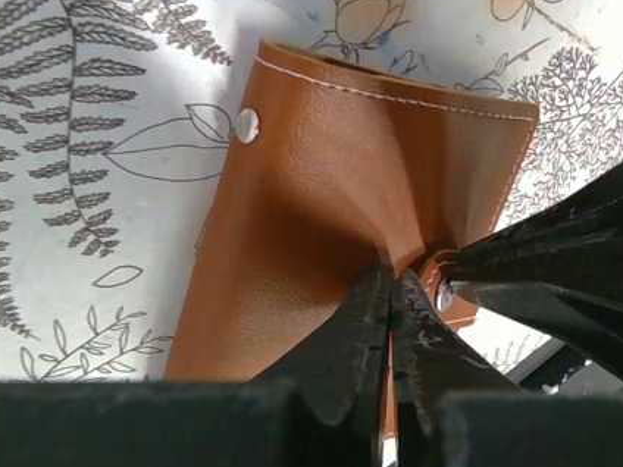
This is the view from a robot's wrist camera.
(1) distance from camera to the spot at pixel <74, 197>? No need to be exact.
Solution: 125 millimetres
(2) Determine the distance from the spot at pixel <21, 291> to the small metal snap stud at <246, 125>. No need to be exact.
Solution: 53 millimetres
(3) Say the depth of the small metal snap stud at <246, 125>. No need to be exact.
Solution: 127 millimetres
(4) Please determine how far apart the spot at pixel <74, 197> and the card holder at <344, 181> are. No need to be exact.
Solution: 52 millimetres
